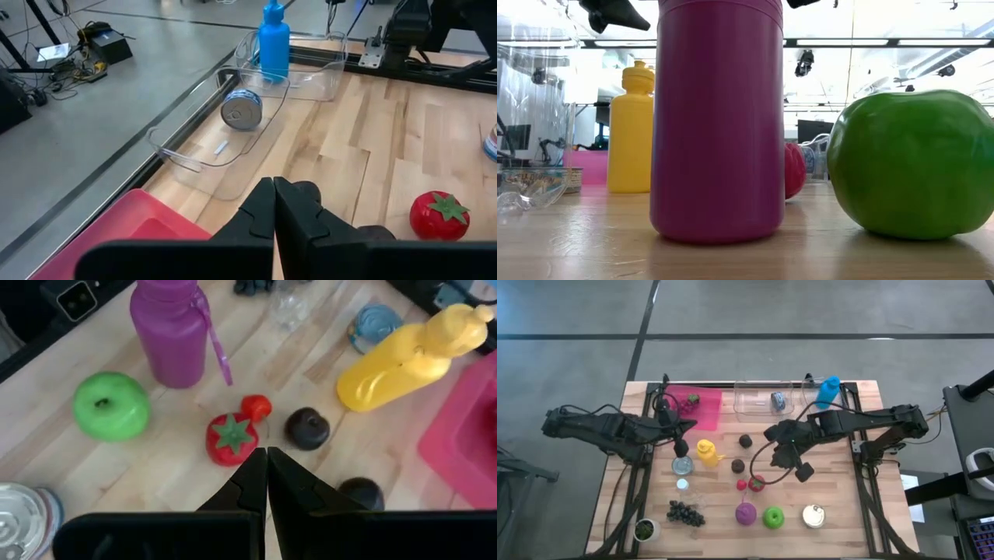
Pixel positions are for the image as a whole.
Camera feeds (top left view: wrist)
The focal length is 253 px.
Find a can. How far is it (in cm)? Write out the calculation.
Location: (242, 108)
Endpoints: (241, 88), (241, 130)
Size in the image = 130 − 88 = 42 px
True size ≈ 8.8 cm
Depth = focal length × true size ÷ size in the image = 253 × 8.8 ÷ 42 = 53.0 cm
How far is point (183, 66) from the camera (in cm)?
263.3
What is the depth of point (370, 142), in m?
0.496
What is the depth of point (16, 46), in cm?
302.6
